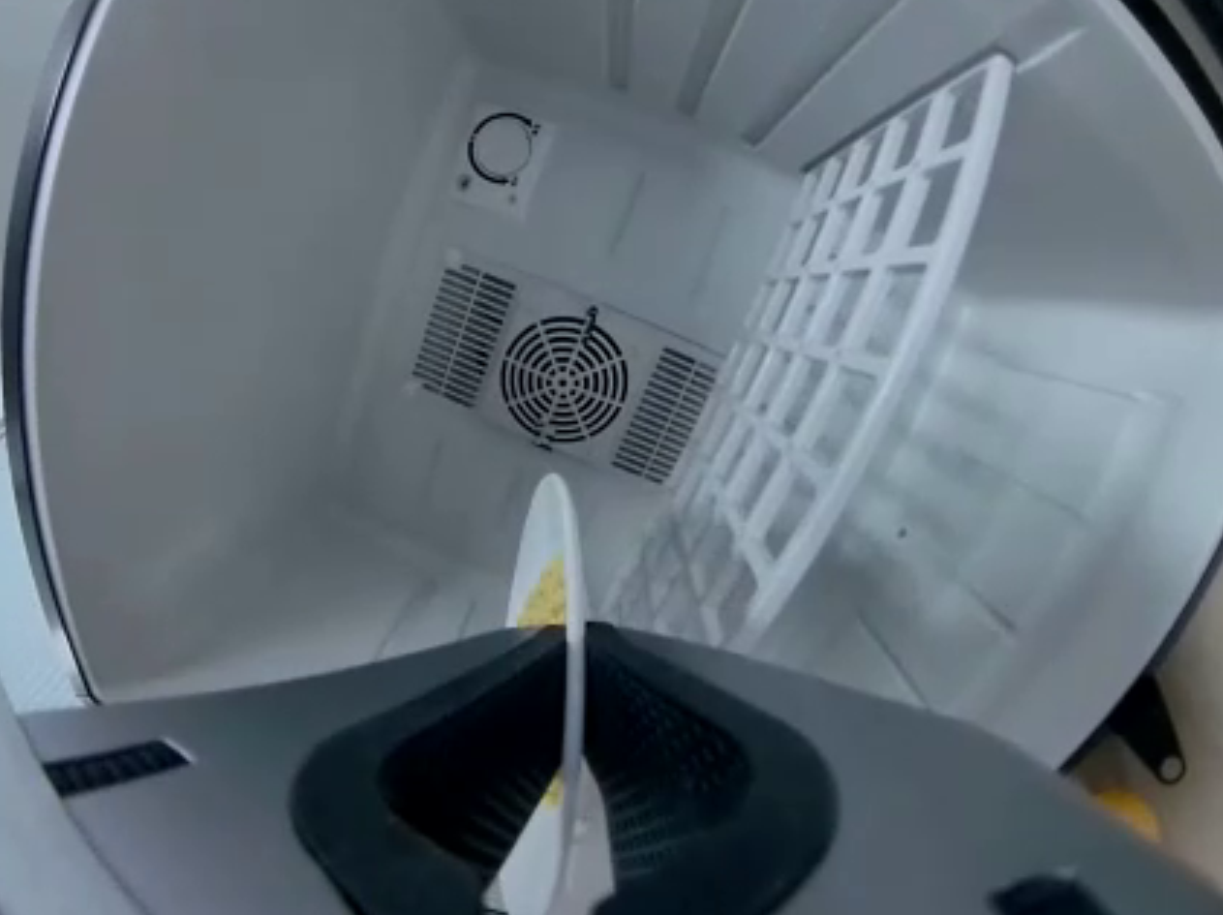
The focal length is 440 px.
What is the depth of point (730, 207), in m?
0.249
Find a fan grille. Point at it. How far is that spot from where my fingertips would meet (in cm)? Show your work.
Where the fingertips would meet: pixel (559, 620), depth: about 10.7 cm
Fan grille: pixel (565, 367), depth: about 27.3 cm
Forward = object depth - fingertip depth = 27.3 - 10.7 = 16.6 cm
Right of the fingertips: about -0.7 cm
Down from the fingertips: about -8.2 cm
Total distance = sqrt(forward^2 + right^2 + down^2) = sqrt(16.6^2 + (-0.7)^2 + (-8.2)^2) = 18.5 cm
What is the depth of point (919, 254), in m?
0.104
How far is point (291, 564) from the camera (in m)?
0.251
